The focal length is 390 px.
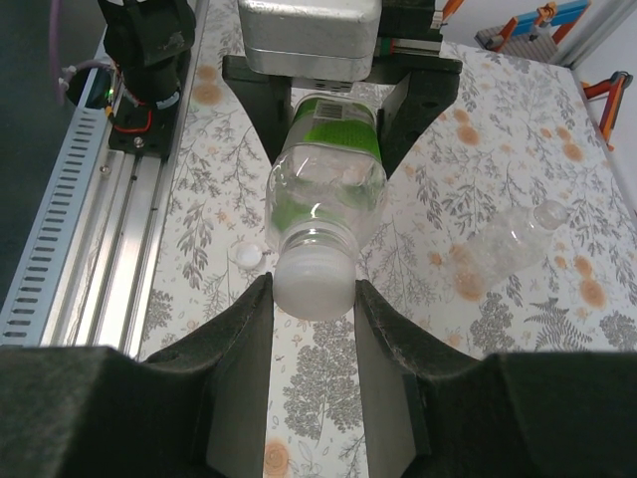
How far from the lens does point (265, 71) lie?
127 mm

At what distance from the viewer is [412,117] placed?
0.19 m

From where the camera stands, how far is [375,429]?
94 millimetres

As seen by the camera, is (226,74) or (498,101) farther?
(498,101)

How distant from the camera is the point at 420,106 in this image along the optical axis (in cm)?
18.1

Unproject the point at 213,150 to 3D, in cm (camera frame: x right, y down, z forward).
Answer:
(-13.8, -11.2, 50.5)

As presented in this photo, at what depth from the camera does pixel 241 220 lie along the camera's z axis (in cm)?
47.0

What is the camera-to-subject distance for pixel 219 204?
473 millimetres

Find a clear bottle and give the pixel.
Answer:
(518, 244)

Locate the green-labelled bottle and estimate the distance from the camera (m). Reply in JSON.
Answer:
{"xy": [323, 184], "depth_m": 0.174}

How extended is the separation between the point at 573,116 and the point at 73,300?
84.3 cm

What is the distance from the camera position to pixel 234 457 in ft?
0.26

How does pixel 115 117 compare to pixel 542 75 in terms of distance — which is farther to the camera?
pixel 542 75

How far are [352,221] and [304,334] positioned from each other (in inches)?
10.94

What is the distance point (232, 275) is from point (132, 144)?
20.2 cm

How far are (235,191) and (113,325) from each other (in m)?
0.20

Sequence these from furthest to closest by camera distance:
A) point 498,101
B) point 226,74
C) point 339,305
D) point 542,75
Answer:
point 542,75 → point 498,101 → point 226,74 → point 339,305

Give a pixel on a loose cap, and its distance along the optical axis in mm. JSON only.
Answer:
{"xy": [246, 255], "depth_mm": 449}

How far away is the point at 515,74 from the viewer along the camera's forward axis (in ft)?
2.41

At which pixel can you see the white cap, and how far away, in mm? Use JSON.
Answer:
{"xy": [314, 287], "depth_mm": 146}

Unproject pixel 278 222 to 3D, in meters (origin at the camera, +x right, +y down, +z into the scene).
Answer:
(-0.019, -0.007, 0.177)
